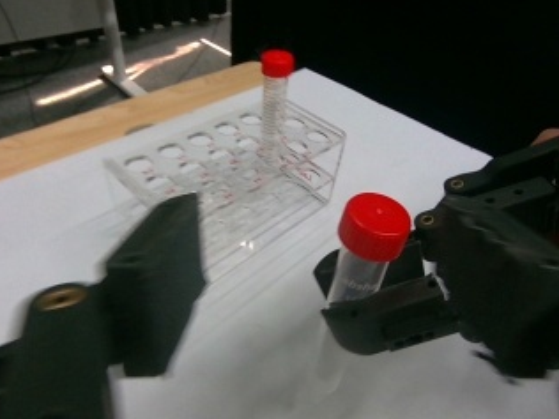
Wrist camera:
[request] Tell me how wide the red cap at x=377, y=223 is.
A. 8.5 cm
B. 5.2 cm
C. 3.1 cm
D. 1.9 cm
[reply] D. 1.9 cm
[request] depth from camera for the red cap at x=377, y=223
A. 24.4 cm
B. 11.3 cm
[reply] B. 11.3 cm
